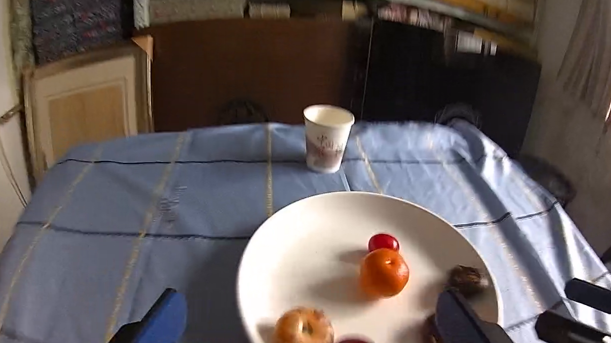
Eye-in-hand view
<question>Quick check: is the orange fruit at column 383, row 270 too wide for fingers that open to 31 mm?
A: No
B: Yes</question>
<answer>B</answer>
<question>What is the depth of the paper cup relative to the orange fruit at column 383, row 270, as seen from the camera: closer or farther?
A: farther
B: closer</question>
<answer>A</answer>
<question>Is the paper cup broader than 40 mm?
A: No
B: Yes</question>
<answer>B</answer>
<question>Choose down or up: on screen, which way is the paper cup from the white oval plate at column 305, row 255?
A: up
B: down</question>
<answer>A</answer>
